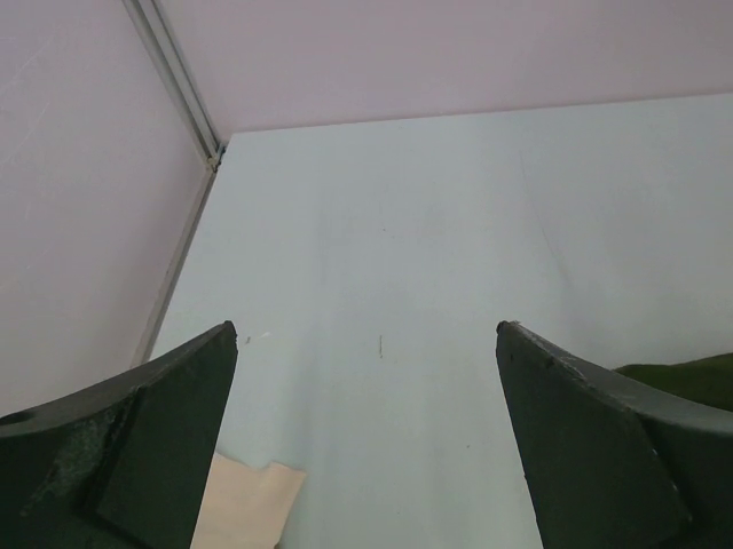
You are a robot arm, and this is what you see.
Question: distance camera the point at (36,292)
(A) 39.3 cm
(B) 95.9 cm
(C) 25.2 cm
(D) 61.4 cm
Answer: (A) 39.3 cm

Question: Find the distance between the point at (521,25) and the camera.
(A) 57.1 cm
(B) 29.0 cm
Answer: (A) 57.1 cm

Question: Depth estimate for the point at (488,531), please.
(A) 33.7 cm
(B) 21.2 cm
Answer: (A) 33.7 cm

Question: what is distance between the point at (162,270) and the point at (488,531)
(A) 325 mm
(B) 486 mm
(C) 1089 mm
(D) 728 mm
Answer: (B) 486 mm

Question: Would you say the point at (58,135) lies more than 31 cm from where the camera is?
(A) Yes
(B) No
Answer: (A) Yes

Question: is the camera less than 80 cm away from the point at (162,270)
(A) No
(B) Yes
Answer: (B) Yes

